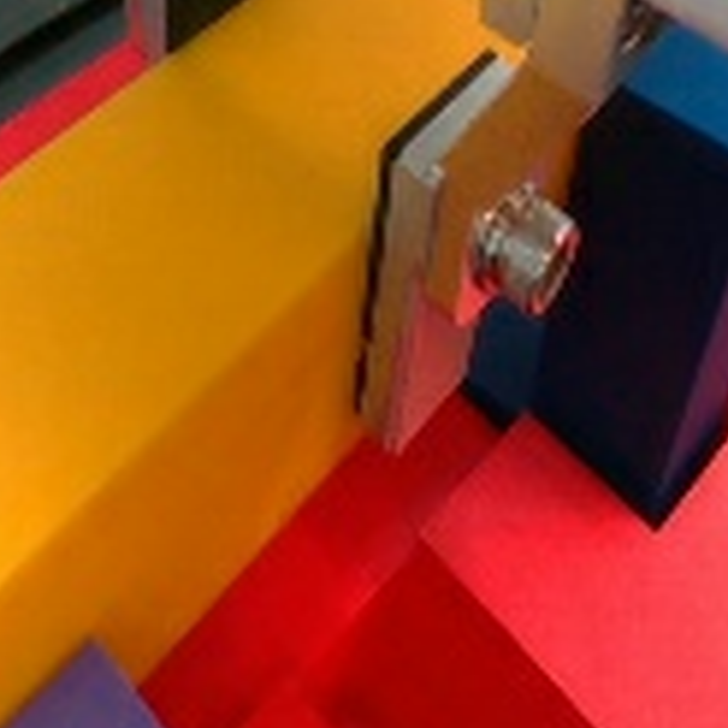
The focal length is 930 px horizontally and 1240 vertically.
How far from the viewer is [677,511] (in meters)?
0.188

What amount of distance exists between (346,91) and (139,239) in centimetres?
3.5

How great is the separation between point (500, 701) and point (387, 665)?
0.030 meters

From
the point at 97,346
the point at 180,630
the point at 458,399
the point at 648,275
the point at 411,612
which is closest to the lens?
the point at 97,346

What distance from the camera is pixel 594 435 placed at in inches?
7.36

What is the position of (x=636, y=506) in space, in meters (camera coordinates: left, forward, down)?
(-0.052, 0.186, 0.021)

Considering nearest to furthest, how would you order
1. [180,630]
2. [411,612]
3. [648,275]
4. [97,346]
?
[97,346] → [180,630] → [648,275] → [411,612]

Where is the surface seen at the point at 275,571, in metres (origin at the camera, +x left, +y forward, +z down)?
(0.018, 0.185, 0.031)

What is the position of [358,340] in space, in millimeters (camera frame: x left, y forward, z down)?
(1, 129, -2)

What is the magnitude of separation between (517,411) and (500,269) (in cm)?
10.1

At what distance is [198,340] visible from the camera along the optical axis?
4.07 inches

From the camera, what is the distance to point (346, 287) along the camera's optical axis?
0.119 m

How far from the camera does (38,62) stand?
1.102 ft

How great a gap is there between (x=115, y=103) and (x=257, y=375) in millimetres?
37

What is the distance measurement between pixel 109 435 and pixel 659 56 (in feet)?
0.343

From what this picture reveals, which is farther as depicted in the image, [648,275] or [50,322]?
[648,275]

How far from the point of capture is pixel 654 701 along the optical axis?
0.547 feet

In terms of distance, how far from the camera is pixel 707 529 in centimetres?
18.6

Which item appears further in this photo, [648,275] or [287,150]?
[648,275]

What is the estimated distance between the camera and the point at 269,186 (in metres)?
0.118

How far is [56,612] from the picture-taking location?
9.5 cm

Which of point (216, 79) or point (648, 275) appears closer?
point (216, 79)
